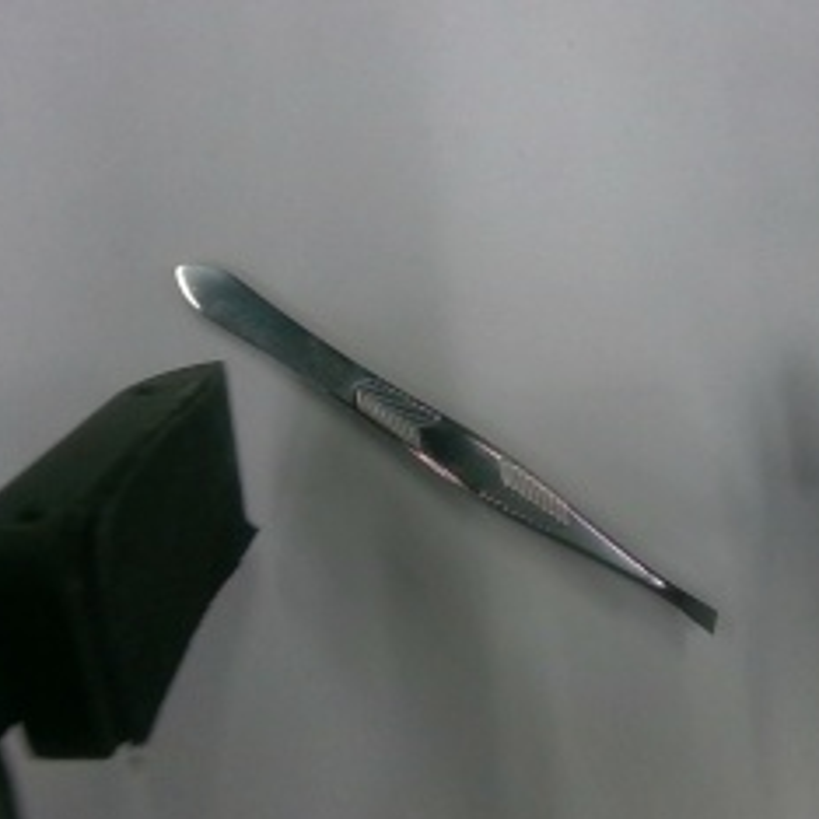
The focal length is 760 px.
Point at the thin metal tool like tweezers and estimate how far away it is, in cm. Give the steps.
Location: (460, 456)
Endpoints: (176, 271), (712, 622)
Apparent size = √((712 - 176)² + (622 - 271)²) = 641 px
Actual size ≈ 9.0 cm
Distance = focal length × actual size / apparent size = 760 × 9.0 / 641 = 10.7 cm
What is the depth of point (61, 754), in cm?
6.5
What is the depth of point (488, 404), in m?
0.11
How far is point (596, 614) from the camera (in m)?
0.11
